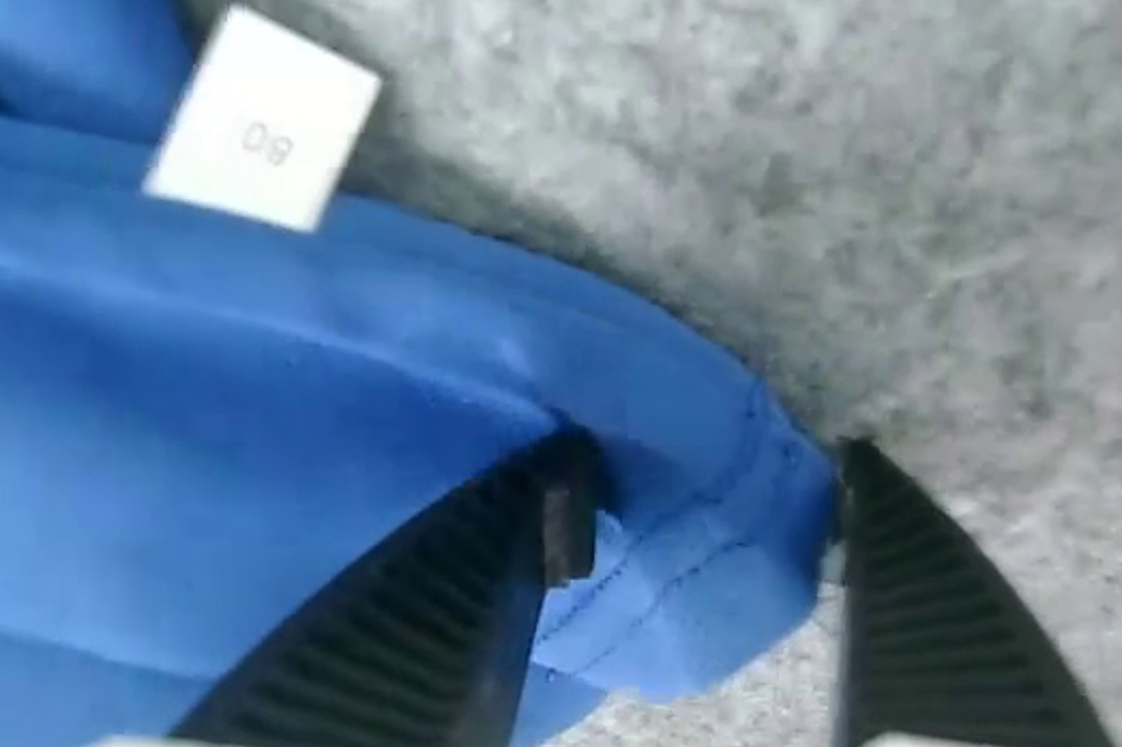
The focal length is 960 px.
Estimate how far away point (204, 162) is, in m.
0.09
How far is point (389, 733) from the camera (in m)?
0.08
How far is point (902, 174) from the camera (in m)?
0.09
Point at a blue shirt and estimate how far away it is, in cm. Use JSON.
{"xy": [213, 458], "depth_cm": 10.2}
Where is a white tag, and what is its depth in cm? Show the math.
Pixel: (264, 116)
Opposite edges: (228, 211), (306, 39)
Apparent size = √((306 - 228)² + (211 - 39)²) = 189 px
Actual size ≈ 1.8 cm
Depth = focal length × actual size / apparent size = 960 × 1.8 / 189 = 9.1 cm
